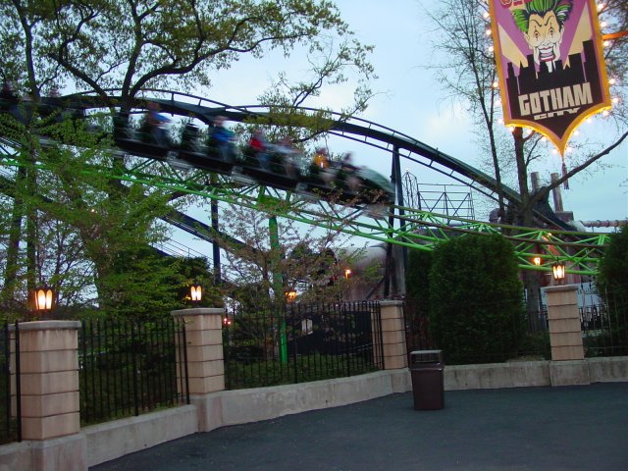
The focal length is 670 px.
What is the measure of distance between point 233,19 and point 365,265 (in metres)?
15.1

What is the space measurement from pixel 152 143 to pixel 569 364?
55.1 ft

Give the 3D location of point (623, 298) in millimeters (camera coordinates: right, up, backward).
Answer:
(7228, -1478, -15711)

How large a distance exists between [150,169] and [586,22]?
748 inches

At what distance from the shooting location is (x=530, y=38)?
15266mm

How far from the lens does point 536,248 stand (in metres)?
30.8

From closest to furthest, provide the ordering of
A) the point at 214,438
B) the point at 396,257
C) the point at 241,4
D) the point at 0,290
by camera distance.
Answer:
the point at 214,438, the point at 0,290, the point at 241,4, the point at 396,257

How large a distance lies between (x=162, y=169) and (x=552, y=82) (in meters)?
17.8

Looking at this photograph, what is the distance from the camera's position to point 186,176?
2847 cm

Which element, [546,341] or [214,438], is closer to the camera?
[214,438]

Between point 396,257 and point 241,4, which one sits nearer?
point 241,4

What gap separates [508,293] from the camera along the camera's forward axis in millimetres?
16766

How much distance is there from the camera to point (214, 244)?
95.1 feet

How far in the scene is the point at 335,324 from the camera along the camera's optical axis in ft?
48.5

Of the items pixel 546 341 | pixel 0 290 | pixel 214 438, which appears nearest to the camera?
pixel 214 438

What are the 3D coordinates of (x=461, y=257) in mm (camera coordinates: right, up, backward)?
(3793, -567, -17281)

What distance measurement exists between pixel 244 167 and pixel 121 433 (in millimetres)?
16901

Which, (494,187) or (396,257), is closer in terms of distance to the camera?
(494,187)

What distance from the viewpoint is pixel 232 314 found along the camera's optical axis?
48.8ft

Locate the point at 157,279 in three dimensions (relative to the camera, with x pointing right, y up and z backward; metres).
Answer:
(-3.52, -0.98, -15.15)

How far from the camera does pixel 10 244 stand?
14875 millimetres

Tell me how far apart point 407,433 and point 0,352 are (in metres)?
6.31

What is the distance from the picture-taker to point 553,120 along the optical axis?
15.2 metres
